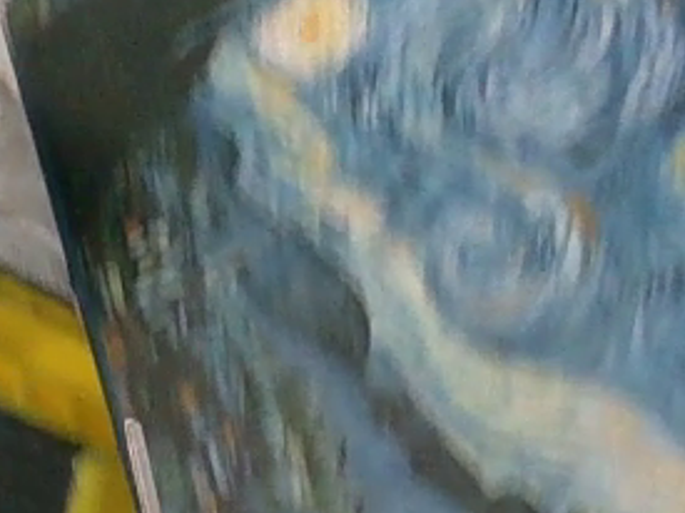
**In terms of distance from the camera, does pixel <46, 260> exceed pixel <8, 362>? Return a boolean.**
true

**In terms of distance from the camera, does pixel <596, 235> exceed pixel <412, 48>? Return a boolean.**
false

**In terms of distance from the camera, does pixel <364, 334> exceed pixel <290, 53>? Return a boolean.**
false

